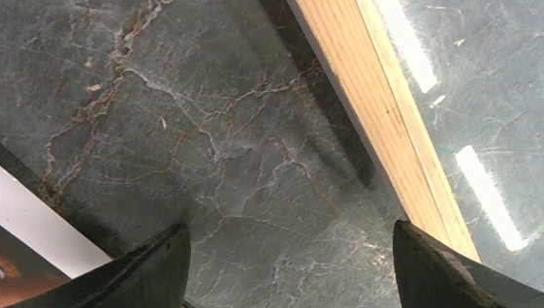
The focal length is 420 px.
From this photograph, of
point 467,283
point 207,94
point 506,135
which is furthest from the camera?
point 506,135

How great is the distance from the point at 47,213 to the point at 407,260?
0.114 m

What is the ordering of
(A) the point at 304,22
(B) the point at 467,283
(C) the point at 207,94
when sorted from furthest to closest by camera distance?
(C) the point at 207,94
(A) the point at 304,22
(B) the point at 467,283

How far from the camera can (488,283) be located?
8.5 centimetres

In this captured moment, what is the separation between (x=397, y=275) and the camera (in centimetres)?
13.5

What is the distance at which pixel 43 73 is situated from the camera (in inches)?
4.80

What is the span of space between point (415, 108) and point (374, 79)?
0.106ft

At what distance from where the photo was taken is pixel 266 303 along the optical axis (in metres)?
0.174

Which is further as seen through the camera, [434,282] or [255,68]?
[255,68]

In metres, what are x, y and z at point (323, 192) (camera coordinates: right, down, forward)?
(0.019, 0.014, 0.153)

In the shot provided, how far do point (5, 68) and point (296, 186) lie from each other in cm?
9.4

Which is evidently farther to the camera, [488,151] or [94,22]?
[488,151]

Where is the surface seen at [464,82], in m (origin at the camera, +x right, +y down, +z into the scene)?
(0.066, -0.024, 0.140)

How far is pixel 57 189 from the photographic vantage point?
13.8 centimetres

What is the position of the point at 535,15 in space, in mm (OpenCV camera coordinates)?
(86, -45, 133)

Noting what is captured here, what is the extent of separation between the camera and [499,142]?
153 mm

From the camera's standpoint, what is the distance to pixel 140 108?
130 mm

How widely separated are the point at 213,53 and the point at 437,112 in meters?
0.078

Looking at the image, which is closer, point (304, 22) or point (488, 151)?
point (304, 22)

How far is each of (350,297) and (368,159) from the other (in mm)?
69

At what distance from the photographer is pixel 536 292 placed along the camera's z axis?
81 mm

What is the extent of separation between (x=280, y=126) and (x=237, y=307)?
0.272 feet

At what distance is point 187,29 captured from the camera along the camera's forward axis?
0.122 m
